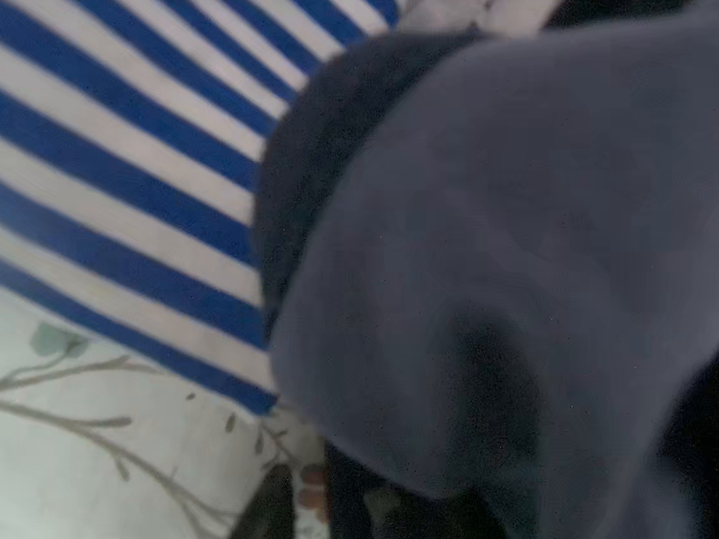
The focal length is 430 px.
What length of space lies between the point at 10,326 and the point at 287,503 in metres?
0.065

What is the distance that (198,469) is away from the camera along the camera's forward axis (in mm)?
98

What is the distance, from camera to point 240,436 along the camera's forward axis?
0.099 meters

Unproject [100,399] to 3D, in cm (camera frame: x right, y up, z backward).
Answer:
(-5.4, -2.5, -9.4)

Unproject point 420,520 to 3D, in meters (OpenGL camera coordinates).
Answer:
(0.014, -0.052, -0.098)

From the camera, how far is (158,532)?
0.097 meters

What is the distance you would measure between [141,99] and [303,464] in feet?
0.260

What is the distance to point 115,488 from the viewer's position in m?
0.095

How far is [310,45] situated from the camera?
89 mm

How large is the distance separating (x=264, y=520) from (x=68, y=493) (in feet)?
0.162

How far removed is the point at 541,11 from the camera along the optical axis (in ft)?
0.351

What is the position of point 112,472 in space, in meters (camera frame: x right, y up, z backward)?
(-0.052, -0.040, -0.095)

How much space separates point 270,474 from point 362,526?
0.023m

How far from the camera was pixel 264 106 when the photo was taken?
8.7cm

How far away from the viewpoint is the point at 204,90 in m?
0.084

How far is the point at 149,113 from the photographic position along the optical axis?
8.2 cm

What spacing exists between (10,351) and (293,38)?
0.273 ft

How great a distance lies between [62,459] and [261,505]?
1.89 inches
